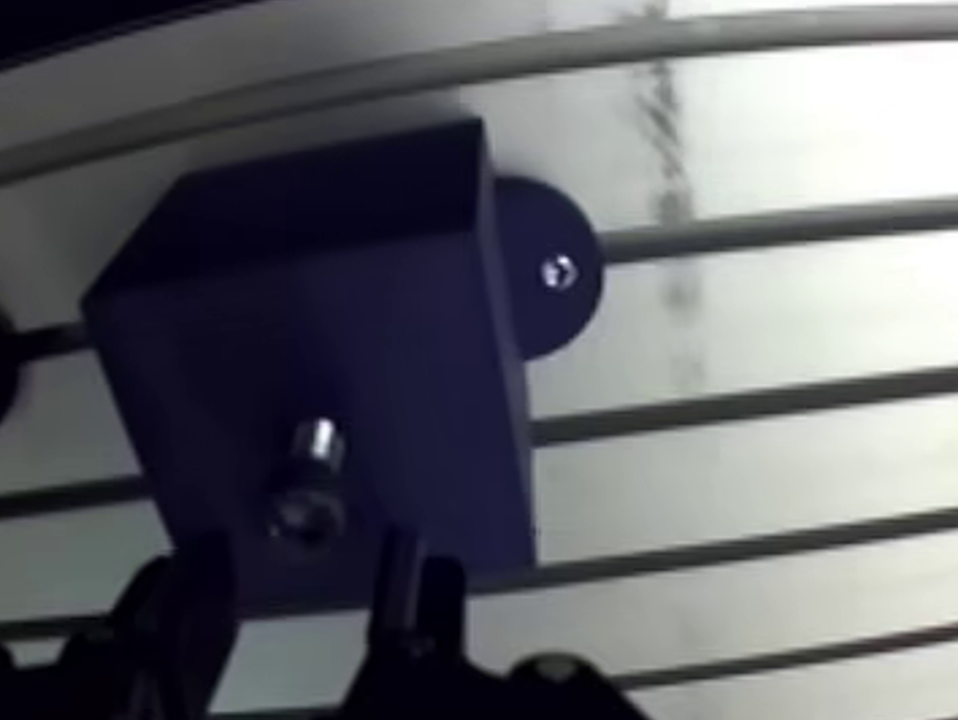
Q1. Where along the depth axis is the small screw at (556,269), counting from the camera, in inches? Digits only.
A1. 9.4

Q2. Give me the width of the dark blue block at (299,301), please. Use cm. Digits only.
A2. 7.6

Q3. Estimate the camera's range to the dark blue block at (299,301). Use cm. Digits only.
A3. 17.9

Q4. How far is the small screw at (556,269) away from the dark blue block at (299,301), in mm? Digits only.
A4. 78

